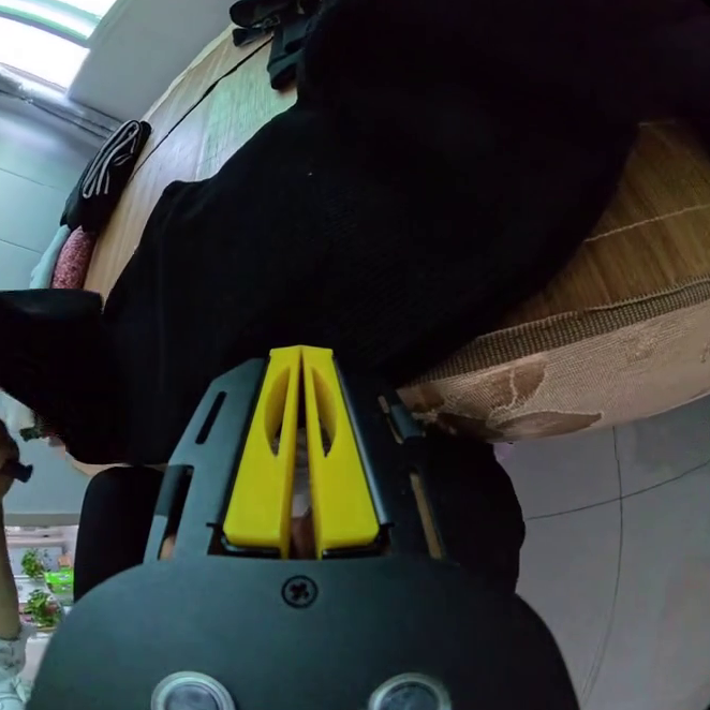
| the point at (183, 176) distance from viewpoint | 679 mm |
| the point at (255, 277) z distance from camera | 339 mm |
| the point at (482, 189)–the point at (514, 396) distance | 191 mm |
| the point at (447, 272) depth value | 234 mm |
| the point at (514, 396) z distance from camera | 275 mm |
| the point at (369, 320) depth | 263 mm |
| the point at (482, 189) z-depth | 226 mm |
